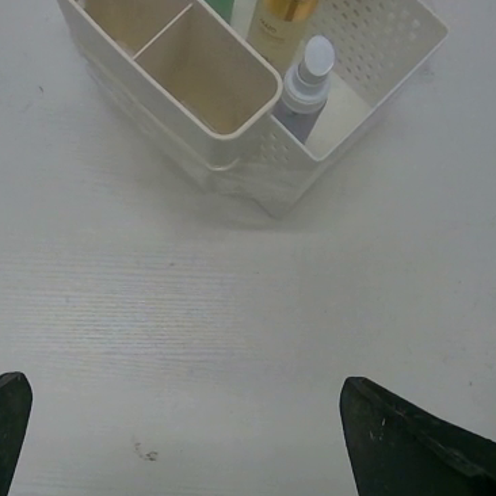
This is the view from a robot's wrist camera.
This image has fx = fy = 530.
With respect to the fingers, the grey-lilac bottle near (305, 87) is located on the right.
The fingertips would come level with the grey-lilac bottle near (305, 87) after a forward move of 20.9 cm.
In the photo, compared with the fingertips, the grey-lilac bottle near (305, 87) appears higher.
